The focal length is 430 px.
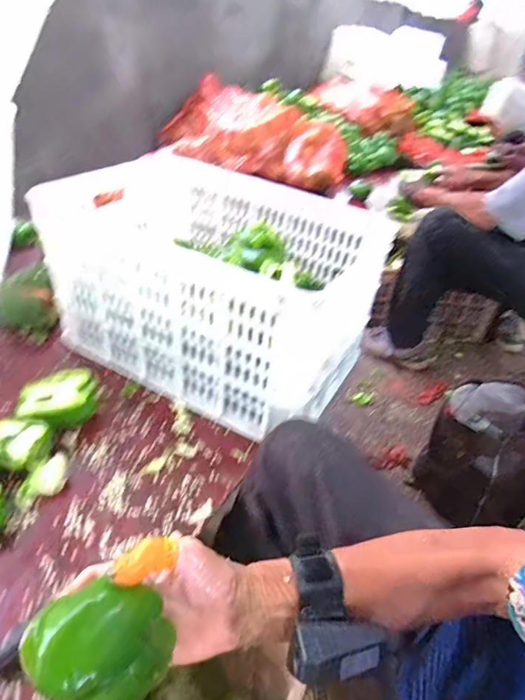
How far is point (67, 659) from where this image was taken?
0.253 m

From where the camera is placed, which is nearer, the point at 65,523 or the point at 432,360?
the point at 65,523

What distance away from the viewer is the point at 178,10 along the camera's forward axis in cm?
171.1

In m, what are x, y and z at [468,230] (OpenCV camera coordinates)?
(0.566, -0.329, 1.179)

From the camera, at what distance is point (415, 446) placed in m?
1.246

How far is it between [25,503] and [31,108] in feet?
3.692

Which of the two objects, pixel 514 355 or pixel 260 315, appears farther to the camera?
pixel 514 355

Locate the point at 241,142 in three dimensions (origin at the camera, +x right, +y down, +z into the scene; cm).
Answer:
(-8.0, -81.1, 170.9)

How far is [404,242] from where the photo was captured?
134.7 cm

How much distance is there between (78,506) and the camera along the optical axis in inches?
22.92

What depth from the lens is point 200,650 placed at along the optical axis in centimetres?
31.3

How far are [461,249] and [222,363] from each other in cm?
92.4

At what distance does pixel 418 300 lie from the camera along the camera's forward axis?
4.850 ft

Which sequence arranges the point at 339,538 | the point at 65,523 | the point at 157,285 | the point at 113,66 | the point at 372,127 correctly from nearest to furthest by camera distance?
1. the point at 339,538
2. the point at 65,523
3. the point at 157,285
4. the point at 113,66
5. the point at 372,127

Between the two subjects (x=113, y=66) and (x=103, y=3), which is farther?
(x=113, y=66)

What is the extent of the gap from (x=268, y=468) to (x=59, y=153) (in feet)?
4.205

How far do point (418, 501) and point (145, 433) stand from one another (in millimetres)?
703

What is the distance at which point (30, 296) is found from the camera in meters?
0.839

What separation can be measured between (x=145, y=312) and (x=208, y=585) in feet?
1.461

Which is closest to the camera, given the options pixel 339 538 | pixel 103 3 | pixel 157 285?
pixel 339 538

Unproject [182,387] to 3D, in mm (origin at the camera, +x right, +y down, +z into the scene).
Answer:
(-134, 63, 732)

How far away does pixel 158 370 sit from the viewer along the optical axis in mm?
742

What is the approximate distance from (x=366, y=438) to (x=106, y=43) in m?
1.447
